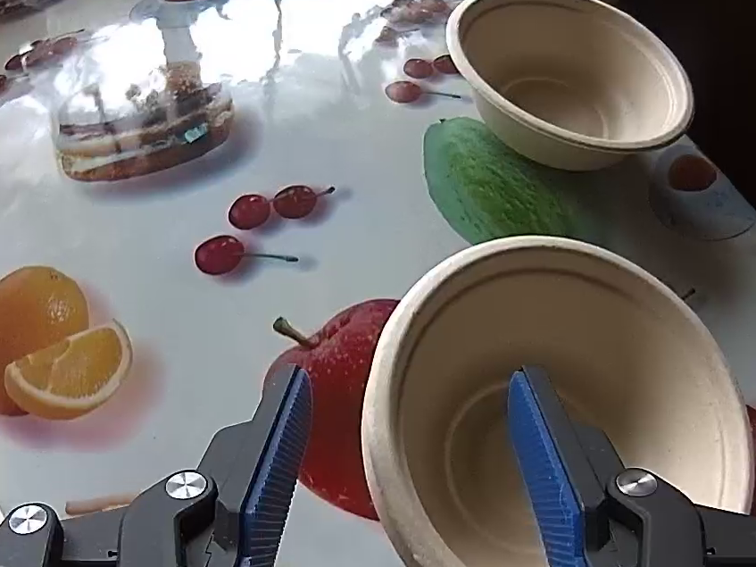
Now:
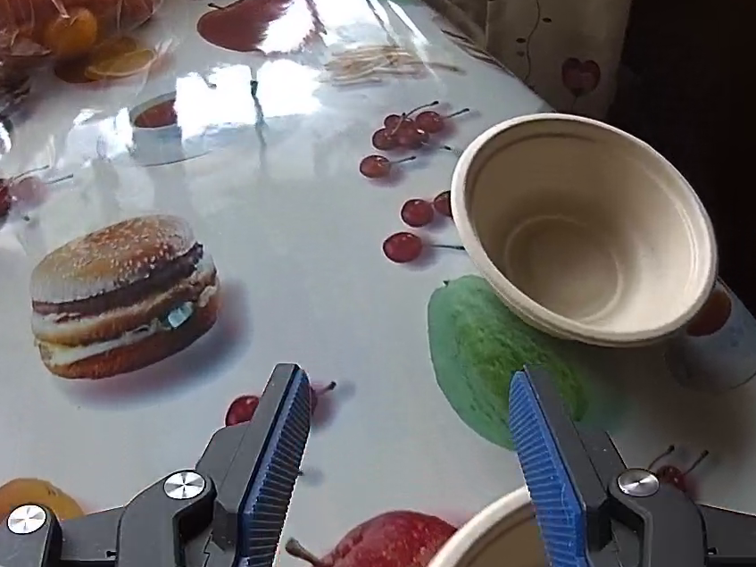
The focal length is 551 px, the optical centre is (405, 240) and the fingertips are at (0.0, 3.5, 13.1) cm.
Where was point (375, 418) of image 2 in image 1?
[369, 219]
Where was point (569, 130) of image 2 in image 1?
[554, 0]
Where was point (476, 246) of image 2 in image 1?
[467, 65]
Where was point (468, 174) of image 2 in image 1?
[461, 20]
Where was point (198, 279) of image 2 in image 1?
[215, 107]
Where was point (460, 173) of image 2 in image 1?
[455, 17]
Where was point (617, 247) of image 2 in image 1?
[601, 103]
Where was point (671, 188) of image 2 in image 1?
[649, 50]
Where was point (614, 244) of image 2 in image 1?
[598, 100]
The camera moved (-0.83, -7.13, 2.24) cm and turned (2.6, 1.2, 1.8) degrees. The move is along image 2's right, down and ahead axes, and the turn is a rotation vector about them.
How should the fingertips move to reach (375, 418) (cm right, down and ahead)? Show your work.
Same point in image 1: (369, 219)
Lens distortion: small
Corrected for the turn = (369, 219) rotated by (-2.6, -1.2, -1.8) degrees = (357, 245)
Shift in y = 245 - 418 = -173 px
Pixels from centre = 245 - 240 = 5 px
Depth = (focal length · move down - pixels from centre · move ahead) / shift = (551 · (-7.13) - 5 · 2.24) / (-173) = (-3928.63 - 11.2) / (-173) = -3939.83 / (-173) = 22.8 cm
Right of the camera ≈ -1.3 cm
Down from the camera ≈ 7.7 cm
Offset = (right, down, depth) - fingertips = (-1.3, 7.7, 22.8) - (0.0, 3.5, 13.1) = (-1.3, 4.2, 9.7) cm
Between the fingers? no
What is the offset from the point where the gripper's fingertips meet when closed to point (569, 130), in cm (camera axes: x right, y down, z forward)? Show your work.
Same point in image 1: (554, 0)
Lens distortion: too large to triangulate
Depth by eye ≈ 27.8 cm
Right of the camera ≈ 8.7 cm
Down from the camera ≈ -5.8 cm
Offset = (right, down, depth) - fingertips = (8.7, -5.8, 27.8) - (0.0, 3.5, 13.1) = (8.7, -9.3, 14.7) cm
Between the fingers? no
